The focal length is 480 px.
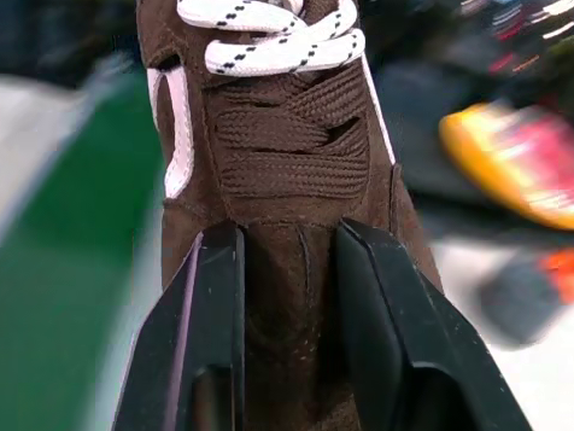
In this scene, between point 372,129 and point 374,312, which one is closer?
point 374,312

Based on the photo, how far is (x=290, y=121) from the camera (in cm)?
10.1

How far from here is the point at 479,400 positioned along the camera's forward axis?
0.203ft

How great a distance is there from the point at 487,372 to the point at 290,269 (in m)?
0.038

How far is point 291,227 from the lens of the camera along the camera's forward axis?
0.093 meters

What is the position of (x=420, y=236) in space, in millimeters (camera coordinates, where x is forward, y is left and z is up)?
(122, -33, -5)

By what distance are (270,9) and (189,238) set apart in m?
0.050

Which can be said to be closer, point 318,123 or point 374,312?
point 374,312

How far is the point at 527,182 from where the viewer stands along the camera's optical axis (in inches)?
17.91

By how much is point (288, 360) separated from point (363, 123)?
0.054 meters

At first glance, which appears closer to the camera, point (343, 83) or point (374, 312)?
point (374, 312)

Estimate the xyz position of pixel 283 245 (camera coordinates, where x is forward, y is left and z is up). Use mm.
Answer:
(92, 1, -6)

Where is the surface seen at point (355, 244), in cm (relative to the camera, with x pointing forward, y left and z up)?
(8.6, -1.2, -0.5)

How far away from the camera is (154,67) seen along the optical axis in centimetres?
10.9

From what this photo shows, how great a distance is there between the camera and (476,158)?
19.71 inches

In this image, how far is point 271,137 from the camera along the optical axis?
3.94 inches

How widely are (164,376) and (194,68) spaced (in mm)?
66

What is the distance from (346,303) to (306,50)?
0.168ft

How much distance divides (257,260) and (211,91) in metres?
0.037

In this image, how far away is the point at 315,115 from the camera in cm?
10.3

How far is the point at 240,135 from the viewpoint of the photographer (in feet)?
0.325
